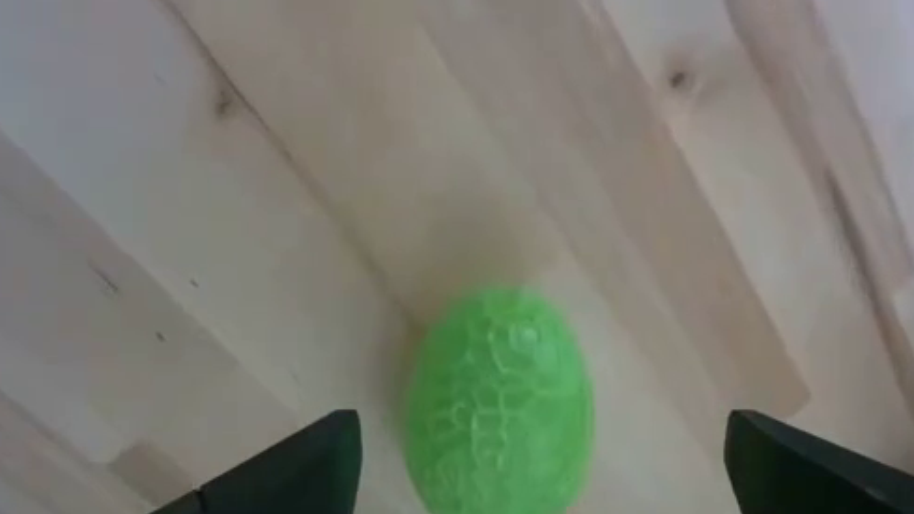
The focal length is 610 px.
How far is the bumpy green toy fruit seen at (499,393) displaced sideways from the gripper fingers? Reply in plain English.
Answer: The lateral offset of the bumpy green toy fruit seen at (499,393) from the gripper fingertips is 1.1 cm to the left.
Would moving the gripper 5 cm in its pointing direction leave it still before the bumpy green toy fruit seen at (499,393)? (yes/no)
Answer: No
